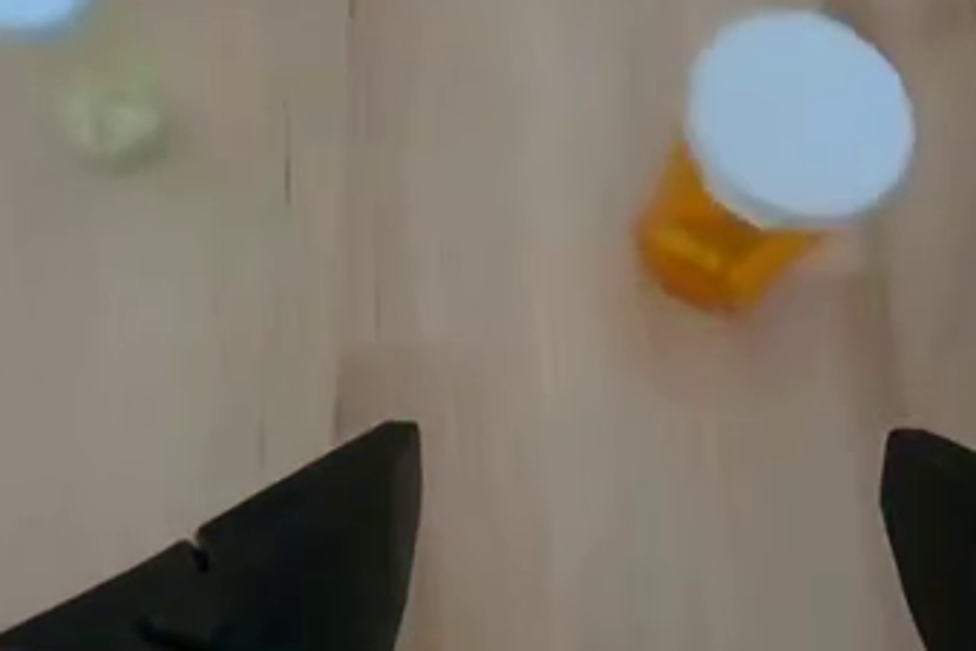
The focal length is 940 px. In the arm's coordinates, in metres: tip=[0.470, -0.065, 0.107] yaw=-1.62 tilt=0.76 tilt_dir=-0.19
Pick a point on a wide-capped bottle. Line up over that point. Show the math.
Wide-capped bottle: pixel (767, 168)
Spot straight below the gripper: (570, 590)
Gap right in the image ≈ 0.029 m
Gap up in the image ≈ 0.067 m
Image right, in the arm's axes = (cos(yaw), sin(yaw)) = (cos(-1.62), sin(-1.62)) = (-0.049, -0.999)
Image up, in the arm's axes = (-sin(yaw), cos(yaw)) = (0.999, -0.049)
Move = gap right × image right + gap up × image up = 0.029 × (-0.049, -0.999) + 0.067 × (0.999, -0.049) = (0.066, -0.032) m
New position = tip + move = (0.470, -0.065) + (0.066, -0.032) = (0.536, -0.097) m
Length of the move = √(0.066² + (-0.032)²) = 0.073 m
Already lined up (within 0.02 m)? 0.073 ≥ 0.02, so no
